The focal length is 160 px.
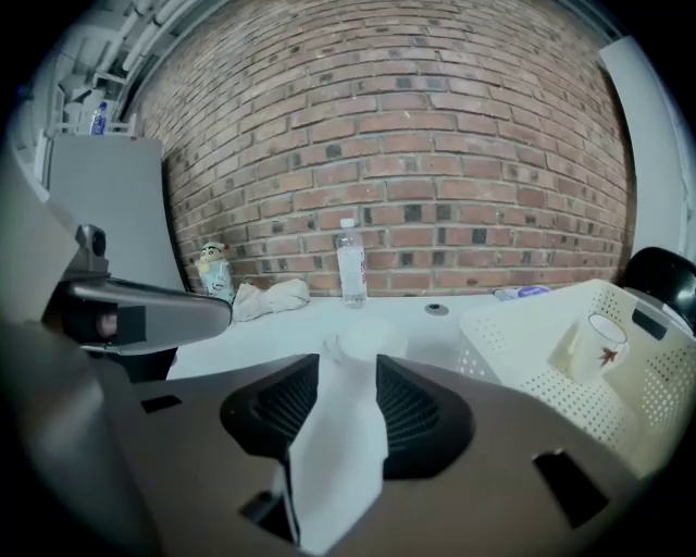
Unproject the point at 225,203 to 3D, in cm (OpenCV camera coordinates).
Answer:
(-42.1, -24.9, 46.1)

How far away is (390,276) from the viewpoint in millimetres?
440

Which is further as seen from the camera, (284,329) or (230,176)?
(230,176)

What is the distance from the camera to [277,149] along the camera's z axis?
37.1cm

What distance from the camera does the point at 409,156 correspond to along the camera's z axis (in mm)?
325

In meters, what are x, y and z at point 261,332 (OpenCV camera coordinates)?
(-0.207, 0.134, 0.355)

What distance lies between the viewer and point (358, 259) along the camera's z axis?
14.61 inches

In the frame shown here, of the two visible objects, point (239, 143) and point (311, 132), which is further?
point (239, 143)

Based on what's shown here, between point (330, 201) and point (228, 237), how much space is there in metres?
0.40

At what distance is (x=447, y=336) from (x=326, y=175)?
46.0 cm

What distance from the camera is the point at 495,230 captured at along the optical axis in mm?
335

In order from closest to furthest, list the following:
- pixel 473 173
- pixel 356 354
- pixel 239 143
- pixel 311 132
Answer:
pixel 356 354, pixel 473 173, pixel 311 132, pixel 239 143

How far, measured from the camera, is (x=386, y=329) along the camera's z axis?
0.19 metres

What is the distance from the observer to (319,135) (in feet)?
1.12

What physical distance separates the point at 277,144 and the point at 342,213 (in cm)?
27.9

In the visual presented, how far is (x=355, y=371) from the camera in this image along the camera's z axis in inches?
6.59

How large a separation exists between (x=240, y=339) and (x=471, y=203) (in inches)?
25.32
